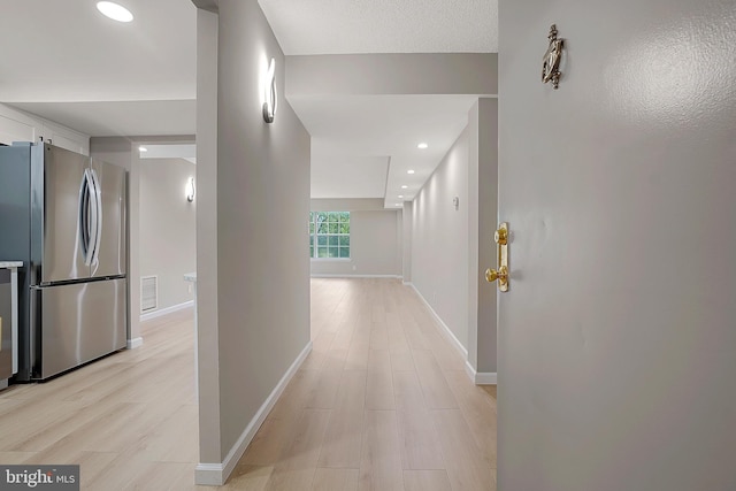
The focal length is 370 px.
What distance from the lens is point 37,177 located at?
2842mm

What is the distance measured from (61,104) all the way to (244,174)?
2278mm

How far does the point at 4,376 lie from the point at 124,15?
2653 mm

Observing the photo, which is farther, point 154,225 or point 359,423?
point 154,225

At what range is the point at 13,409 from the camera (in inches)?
94.2

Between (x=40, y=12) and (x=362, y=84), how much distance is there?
1898 mm

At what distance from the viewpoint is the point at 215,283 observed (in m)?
1.59

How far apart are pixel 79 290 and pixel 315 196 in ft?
24.5

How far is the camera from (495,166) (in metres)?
2.84

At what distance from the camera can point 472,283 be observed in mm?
2957

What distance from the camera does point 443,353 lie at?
366cm

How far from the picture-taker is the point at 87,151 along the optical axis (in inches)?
148

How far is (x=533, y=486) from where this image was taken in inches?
34.2

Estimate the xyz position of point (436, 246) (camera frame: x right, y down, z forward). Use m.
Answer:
(1.03, 0.02, 5.47)

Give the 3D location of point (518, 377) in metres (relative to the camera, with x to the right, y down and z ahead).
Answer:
(0.40, 0.35, 0.98)

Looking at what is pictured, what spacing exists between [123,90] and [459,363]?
3.64 metres

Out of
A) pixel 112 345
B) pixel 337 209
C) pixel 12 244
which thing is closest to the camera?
pixel 12 244

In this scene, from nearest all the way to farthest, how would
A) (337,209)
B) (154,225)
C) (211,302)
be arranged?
(211,302), (154,225), (337,209)

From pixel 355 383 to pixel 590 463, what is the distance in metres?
2.33

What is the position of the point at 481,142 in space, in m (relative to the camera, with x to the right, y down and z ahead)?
(0.87, -0.79, 2.80)

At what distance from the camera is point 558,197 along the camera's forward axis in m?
0.77

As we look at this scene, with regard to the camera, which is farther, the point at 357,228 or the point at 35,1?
the point at 357,228

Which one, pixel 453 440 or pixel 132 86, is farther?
pixel 132 86
